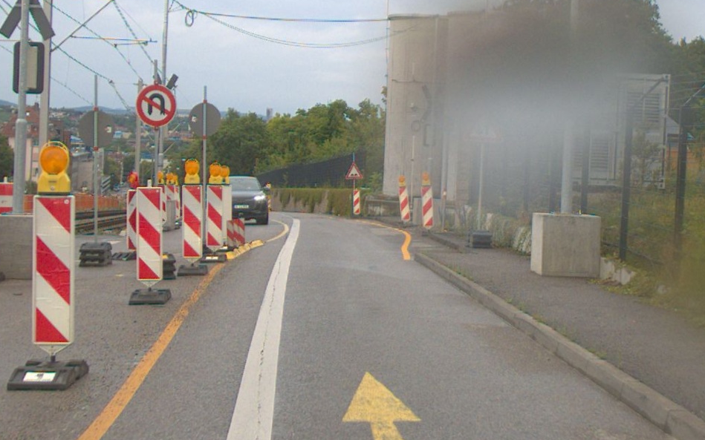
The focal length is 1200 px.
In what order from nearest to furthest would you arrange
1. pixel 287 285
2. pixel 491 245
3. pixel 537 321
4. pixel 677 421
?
pixel 677 421
pixel 537 321
pixel 287 285
pixel 491 245

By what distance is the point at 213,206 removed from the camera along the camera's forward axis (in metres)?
21.3

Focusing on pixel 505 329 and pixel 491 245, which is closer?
pixel 505 329

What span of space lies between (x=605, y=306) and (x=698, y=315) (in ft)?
4.08

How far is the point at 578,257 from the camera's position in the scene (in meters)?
17.2

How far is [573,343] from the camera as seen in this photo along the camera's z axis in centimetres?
1031

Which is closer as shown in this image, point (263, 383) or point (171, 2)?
point (263, 383)

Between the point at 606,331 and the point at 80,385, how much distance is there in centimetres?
495

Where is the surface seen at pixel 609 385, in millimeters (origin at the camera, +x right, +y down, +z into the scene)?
(1857, 1139, 8631)

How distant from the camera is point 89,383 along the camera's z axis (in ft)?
28.7

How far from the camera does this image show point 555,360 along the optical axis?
32.7ft

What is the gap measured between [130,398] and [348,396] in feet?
4.82

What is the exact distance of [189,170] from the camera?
1778cm

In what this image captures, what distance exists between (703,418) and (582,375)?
7.40 feet

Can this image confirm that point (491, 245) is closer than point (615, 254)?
No

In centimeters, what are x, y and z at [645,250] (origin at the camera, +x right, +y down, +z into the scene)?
(447, 45, 1814)

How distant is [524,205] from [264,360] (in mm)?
14959

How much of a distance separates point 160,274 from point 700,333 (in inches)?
246

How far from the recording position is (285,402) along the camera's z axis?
26.6 ft

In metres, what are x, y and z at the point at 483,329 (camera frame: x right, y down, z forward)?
(1.32, 1.05, 12.06)

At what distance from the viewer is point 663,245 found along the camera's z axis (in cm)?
1653

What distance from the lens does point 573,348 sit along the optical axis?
32.3 feet

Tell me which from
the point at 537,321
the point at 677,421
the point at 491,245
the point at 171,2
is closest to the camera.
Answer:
the point at 677,421
